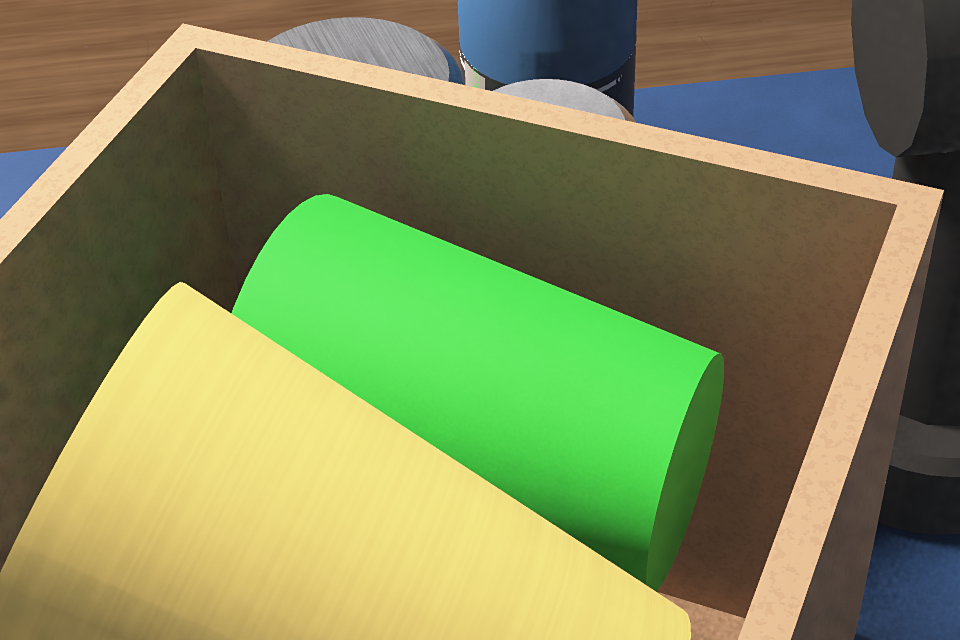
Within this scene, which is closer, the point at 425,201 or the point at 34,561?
the point at 34,561

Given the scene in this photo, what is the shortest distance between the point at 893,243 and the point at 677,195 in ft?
0.186

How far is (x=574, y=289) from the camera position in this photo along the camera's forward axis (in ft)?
1.475

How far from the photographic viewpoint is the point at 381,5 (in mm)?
1027

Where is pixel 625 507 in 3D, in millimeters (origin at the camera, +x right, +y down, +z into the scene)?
(31, 40, 367)

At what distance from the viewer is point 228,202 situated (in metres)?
0.480

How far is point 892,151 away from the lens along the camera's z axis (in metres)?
0.455

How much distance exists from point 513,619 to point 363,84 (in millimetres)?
179

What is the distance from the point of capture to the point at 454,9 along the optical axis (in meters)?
1.035

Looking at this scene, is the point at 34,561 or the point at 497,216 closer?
the point at 34,561

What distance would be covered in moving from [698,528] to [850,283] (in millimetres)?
110

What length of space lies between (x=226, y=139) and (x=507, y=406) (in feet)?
0.448

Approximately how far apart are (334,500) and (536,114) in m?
0.157

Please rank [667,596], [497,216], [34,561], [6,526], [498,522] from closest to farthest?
[34,561] < [498,522] < [6,526] < [497,216] < [667,596]

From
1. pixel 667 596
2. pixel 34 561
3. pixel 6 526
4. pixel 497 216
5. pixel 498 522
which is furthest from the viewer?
pixel 667 596

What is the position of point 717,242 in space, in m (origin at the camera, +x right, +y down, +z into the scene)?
(0.058, -0.019, 0.420)

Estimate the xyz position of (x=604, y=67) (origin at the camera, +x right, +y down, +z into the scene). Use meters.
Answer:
(0.041, -0.083, 0.565)

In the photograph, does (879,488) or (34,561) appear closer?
(34,561)

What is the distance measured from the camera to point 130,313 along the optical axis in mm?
448

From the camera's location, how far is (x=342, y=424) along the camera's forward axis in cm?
30.3

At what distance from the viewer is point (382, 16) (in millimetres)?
1032

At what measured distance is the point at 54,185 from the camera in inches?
15.98

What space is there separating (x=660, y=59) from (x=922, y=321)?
603mm
